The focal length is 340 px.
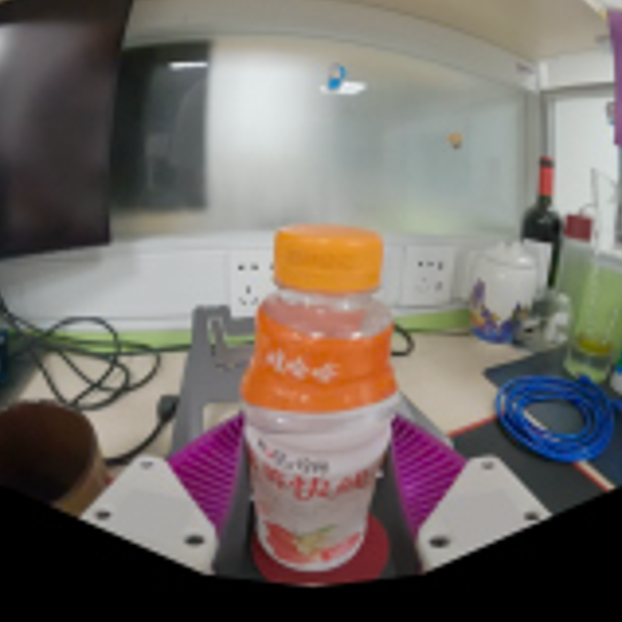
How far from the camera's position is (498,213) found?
19.55 inches

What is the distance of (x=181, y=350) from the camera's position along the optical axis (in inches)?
16.53

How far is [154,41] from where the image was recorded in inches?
11.36

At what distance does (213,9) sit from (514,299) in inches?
21.78

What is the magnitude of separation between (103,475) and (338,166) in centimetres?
41.6

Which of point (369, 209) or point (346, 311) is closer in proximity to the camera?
point (346, 311)

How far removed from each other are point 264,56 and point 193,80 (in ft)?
0.308

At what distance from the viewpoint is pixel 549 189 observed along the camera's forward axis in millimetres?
421

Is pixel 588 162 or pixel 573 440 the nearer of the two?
pixel 573 440

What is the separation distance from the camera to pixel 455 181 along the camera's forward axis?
459 mm

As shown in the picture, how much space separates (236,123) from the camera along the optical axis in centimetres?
36.5

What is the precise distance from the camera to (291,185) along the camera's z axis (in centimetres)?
41.1

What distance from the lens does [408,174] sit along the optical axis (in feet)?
1.440

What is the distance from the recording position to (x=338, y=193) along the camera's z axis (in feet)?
1.404

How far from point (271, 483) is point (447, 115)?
51.3 cm

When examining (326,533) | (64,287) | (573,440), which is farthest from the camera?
(64,287)

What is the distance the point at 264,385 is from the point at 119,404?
0.290m

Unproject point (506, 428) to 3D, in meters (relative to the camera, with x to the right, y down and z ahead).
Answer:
(0.189, 0.120, 0.281)

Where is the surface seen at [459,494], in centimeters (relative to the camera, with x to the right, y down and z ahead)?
(4.1, 5.3, 8.0)

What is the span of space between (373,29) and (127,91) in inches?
13.31

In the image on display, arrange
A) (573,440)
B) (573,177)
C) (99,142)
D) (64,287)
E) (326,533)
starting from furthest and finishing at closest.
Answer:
(573,177), (64,287), (99,142), (573,440), (326,533)

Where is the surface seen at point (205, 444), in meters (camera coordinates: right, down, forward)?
(-0.038, 0.049, 0.114)

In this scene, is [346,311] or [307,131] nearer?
[346,311]
